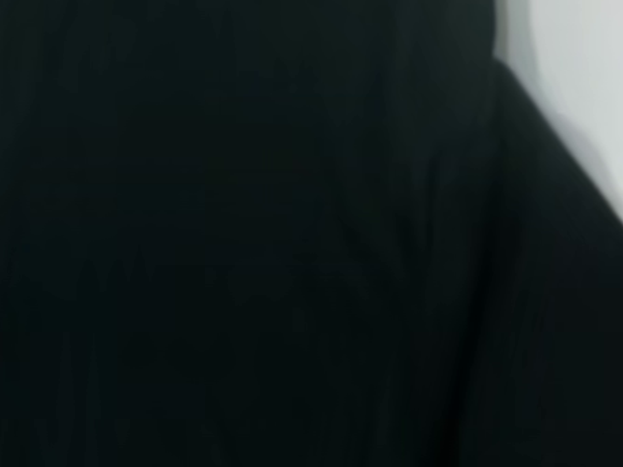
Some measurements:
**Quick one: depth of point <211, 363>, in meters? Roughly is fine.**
0.28 meters from the camera.

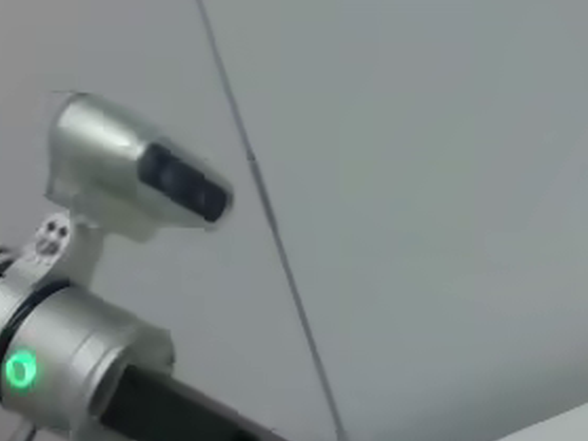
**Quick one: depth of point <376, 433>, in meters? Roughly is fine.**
0.91 meters from the camera.

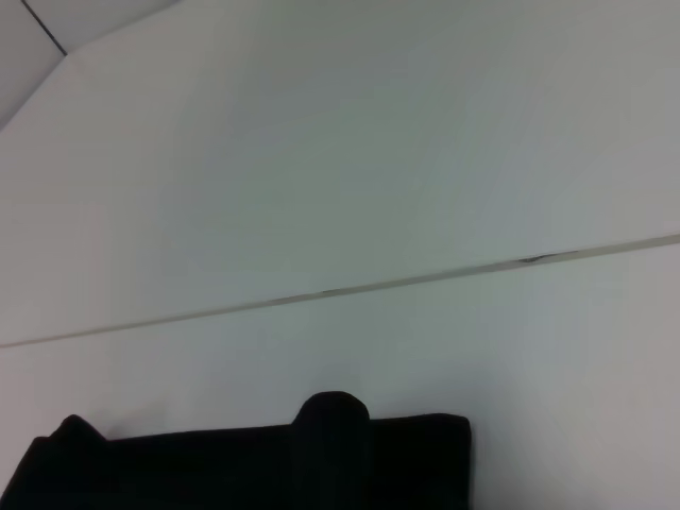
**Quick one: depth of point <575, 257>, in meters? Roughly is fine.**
0.30 meters from the camera.

